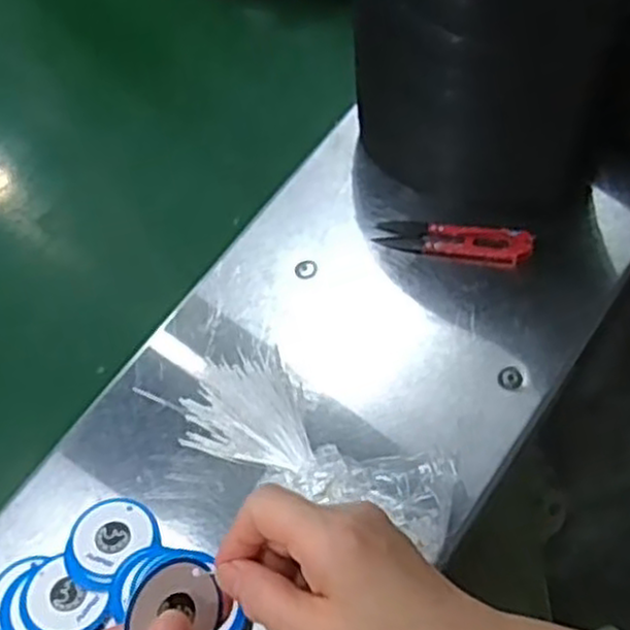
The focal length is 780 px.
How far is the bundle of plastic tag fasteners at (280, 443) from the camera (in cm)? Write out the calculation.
Opposite edges: (169, 406), (446, 535)
Real span ≈ 17.8 cm
Span in pixels = √((446 - 169)² + (535 - 406)²) = 306 px
Distance = focal length × real span / span in pixels = 780 × 17.8 / 306 = 45.4 cm
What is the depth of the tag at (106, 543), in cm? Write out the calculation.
Opposite edges: (67, 570), (147, 508)
Real span ≈ 5.8 cm
Span in pixels = √((147 - 67)² + (570 - 508)²) = 101 px
Distance = focal length × real span / span in pixels = 780 × 5.8 / 101 = 44.8 cm
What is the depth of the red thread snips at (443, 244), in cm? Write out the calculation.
Opposite edges: (370, 239), (533, 251)
Real span ≈ 10.8 cm
Span in pixels = √((533 - 370)² + (251 - 239)²) = 163 px
Distance = focal length × real span / span in pixels = 780 × 10.8 / 163 = 51.7 cm
